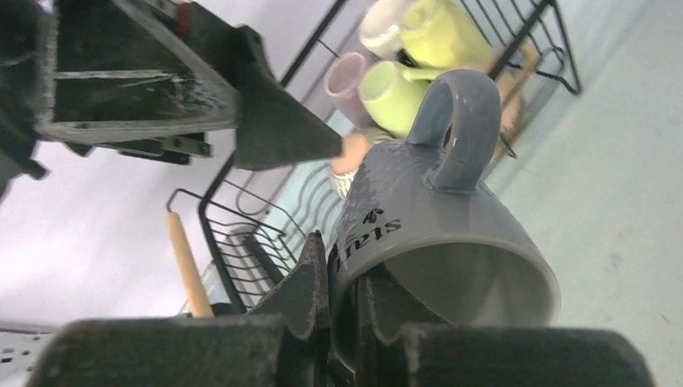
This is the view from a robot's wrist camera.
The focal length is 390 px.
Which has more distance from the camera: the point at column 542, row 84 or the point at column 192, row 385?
the point at column 542, row 84
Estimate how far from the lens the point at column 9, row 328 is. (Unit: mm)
roughly 640 mm
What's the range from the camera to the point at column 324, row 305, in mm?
roughly 86 mm
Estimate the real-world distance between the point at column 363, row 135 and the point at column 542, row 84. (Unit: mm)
roughly 218 mm
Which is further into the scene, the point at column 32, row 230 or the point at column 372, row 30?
the point at column 32, row 230
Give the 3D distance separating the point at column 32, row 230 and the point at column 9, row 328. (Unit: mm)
roughly 183 mm
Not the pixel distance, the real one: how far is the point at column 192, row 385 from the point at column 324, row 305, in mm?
roughly 56 mm
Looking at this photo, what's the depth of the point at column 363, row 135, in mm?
roughly 476 mm
